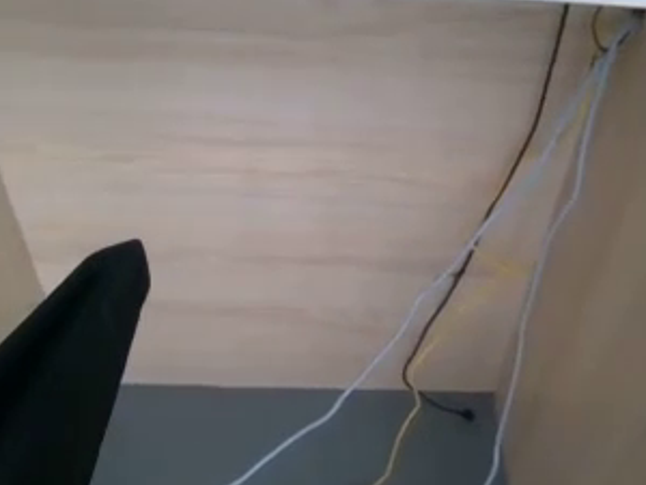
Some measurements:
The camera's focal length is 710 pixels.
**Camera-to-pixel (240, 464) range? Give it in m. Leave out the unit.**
1.132

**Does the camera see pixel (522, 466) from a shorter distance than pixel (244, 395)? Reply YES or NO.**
YES

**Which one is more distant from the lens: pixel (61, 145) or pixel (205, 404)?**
pixel (205, 404)

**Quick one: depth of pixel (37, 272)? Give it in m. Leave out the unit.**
1.050

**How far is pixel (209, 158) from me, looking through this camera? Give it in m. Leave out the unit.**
0.914

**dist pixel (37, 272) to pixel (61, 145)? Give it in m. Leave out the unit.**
0.232

